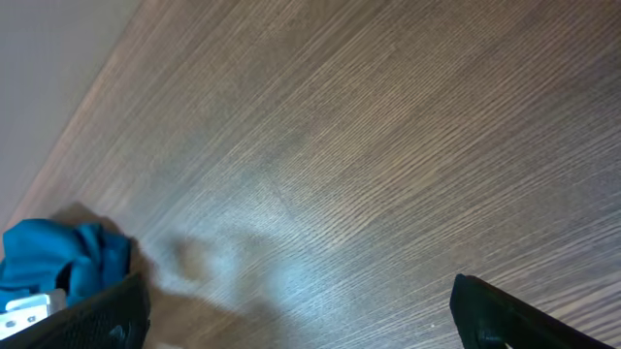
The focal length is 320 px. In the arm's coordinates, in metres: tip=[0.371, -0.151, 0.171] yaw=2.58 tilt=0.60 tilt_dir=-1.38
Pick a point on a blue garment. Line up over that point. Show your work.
Blue garment: at (65, 257)
Spot straight below the gripper: (400, 216)
Error right in the image ≈ -0.405 m
Error up in the image ≈ -0.076 m
Image right, in the arm's axes = (cos(yaw), sin(yaw)) = (cos(2.58), sin(2.58)) = (-0.846, 0.533)
Image up, in the arm's axes = (-sin(yaw), cos(yaw)) = (-0.533, -0.846)
Move = error right × image right + error up × image up = -0.405 × (-0.846, 0.533) + (-0.076) × (-0.533, -0.846) = (0.383, -0.152) m
Target = tip + move = (0.371, -0.151) + (0.383, -0.152) = (0.754, -0.303) m
Length of the move = √(0.383² + (-0.152)²) = 0.412 m
Lined up before the move (within 0.02 m)? 0.412 ≥ 0.02, so no
